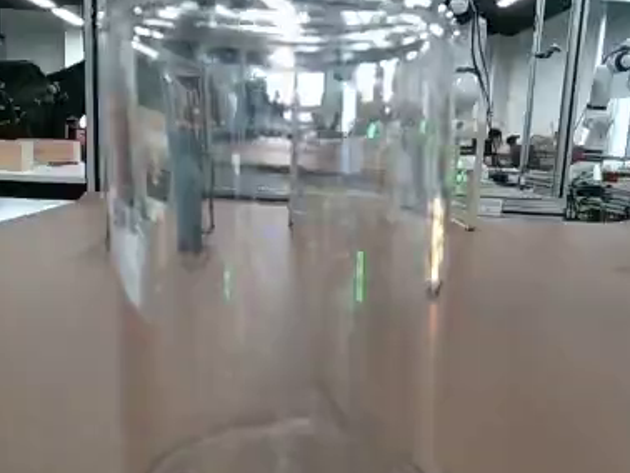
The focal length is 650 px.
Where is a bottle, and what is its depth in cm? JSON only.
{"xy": [279, 69], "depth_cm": 8.6}
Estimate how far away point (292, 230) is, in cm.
8.9
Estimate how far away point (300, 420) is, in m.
0.095
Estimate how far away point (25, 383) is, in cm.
33.6
